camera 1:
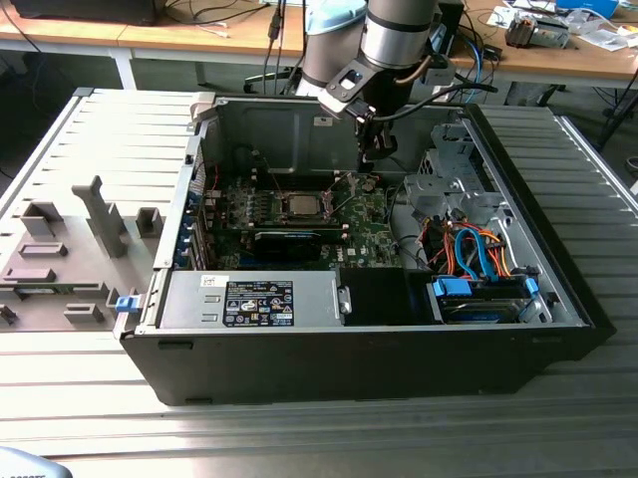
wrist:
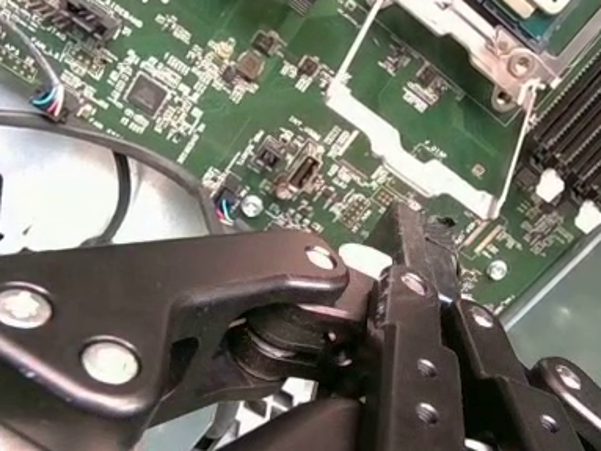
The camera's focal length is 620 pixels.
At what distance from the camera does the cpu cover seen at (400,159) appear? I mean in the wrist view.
170 mm
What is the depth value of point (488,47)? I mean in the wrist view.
203 mm
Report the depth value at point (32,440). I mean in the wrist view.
71 mm
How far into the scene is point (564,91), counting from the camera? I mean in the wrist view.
215 mm
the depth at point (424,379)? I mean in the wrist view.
90 mm
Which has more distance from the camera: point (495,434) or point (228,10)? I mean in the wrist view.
point (228,10)
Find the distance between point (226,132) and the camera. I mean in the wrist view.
230 mm
